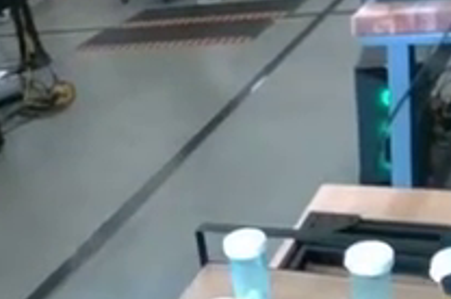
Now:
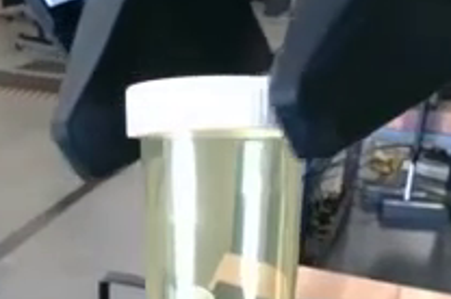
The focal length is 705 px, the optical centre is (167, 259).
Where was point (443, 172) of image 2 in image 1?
out of view
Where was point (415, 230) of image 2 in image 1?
out of view
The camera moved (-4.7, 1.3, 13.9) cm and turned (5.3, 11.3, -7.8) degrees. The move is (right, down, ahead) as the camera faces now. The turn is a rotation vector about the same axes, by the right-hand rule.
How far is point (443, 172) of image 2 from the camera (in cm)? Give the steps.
Match in image 1: out of view, so can't triangulate
Depth by eye ~ 261.0 cm
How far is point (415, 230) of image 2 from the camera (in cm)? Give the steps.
Match in image 1: out of view, so can't triangulate
Depth by eye ~ 253.8 cm
